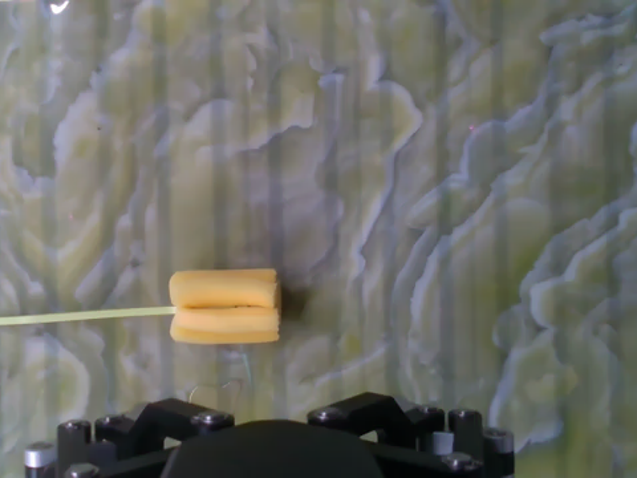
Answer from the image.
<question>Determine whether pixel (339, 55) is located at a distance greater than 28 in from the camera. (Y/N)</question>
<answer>N.</answer>
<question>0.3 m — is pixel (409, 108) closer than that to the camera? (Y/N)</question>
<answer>N.</answer>
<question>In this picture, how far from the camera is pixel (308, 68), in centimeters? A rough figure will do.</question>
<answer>The depth is 42 cm.</answer>
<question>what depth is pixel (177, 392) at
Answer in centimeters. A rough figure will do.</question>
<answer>Its depth is about 41 cm.</answer>
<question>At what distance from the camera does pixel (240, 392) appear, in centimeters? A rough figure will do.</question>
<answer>42 cm, roughly.</answer>
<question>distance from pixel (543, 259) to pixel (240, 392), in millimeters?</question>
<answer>I get 232 mm.</answer>
